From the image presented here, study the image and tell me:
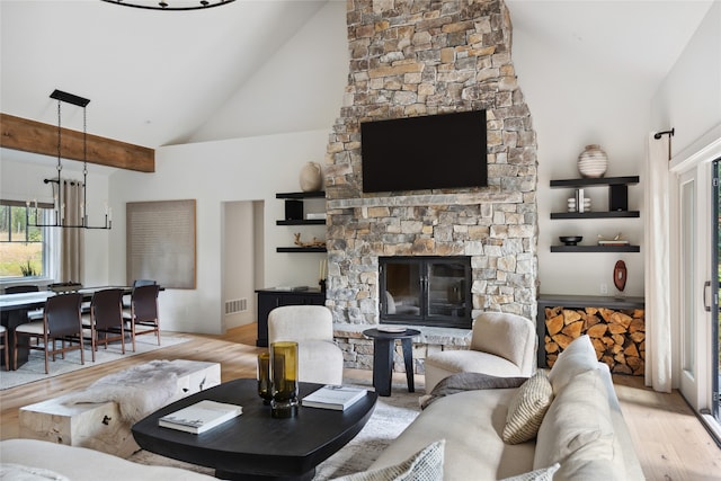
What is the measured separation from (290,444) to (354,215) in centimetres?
371

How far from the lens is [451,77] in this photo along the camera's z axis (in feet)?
17.3

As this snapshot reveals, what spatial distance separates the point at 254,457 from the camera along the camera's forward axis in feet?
6.66

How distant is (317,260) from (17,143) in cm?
377

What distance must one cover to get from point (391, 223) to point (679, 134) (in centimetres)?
273

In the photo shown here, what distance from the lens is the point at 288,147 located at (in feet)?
22.4

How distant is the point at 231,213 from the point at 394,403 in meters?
4.75

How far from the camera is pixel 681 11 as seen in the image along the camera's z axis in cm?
341

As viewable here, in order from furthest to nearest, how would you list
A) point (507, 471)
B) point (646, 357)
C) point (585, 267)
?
1. point (585, 267)
2. point (646, 357)
3. point (507, 471)

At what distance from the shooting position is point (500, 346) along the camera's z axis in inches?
151

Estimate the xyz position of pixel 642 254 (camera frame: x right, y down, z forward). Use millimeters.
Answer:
(2951, 141, 5266)

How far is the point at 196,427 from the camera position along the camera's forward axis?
228 centimetres

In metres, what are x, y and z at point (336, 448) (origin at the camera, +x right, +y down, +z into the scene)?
(-0.11, 0.92, 2.22)

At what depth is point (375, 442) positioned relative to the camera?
129 inches

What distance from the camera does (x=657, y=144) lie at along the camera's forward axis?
440 cm

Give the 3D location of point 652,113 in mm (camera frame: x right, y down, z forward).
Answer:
(3000, -1306, 5168)

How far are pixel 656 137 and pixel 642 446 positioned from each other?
261 cm

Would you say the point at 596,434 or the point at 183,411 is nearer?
the point at 596,434

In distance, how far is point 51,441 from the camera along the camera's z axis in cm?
284

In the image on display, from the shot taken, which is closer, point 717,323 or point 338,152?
point 717,323

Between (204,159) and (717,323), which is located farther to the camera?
(204,159)

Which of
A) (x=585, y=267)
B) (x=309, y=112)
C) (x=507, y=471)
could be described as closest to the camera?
(x=507, y=471)

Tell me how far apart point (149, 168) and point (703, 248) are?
7.11 m
